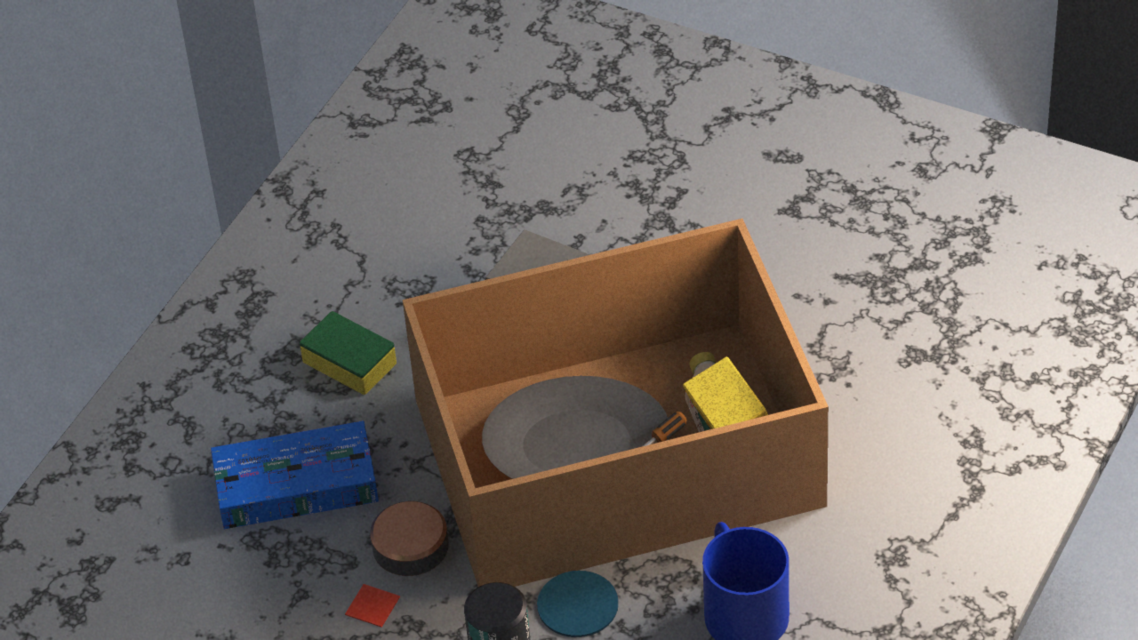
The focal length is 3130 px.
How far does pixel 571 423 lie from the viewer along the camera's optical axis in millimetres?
3559

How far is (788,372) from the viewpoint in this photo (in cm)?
348.0

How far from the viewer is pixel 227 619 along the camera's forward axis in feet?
11.25

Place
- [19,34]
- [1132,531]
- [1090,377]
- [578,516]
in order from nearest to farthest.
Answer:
1. [578,516]
2. [1090,377]
3. [1132,531]
4. [19,34]

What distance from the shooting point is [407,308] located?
349.7cm

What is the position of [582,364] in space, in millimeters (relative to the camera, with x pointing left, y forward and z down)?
(-16, 3651, 51)

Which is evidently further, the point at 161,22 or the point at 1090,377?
the point at 161,22

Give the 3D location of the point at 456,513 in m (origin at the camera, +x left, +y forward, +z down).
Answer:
(0.125, 3.480, 0.215)

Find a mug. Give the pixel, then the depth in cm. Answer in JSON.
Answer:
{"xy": [746, 585], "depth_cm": 341.6}

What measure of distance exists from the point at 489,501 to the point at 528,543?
0.307 ft

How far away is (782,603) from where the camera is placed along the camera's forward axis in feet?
10.93

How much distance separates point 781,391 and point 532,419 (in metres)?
0.28

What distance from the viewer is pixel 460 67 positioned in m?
4.01

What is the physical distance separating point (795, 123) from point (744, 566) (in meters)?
0.73

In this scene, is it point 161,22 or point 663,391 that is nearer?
point 663,391

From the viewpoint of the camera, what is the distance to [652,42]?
4.03 m

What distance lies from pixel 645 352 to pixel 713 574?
372mm

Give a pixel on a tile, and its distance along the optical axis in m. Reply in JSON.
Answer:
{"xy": [372, 605], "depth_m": 3.427}

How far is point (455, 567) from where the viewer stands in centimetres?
346.0
